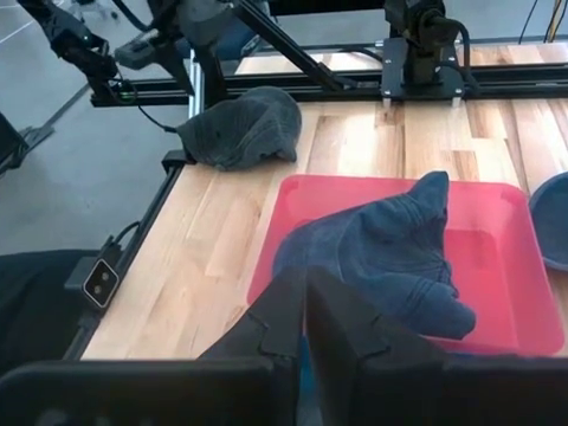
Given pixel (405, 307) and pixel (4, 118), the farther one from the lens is pixel (4, 118).
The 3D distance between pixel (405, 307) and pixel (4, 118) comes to 246.9 centimetres.
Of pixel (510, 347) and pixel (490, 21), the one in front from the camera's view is pixel (510, 347).
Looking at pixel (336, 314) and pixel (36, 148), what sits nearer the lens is pixel (336, 314).
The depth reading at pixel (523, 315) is 35.5 centimetres.
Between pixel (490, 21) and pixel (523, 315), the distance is 275.0 centimetres.
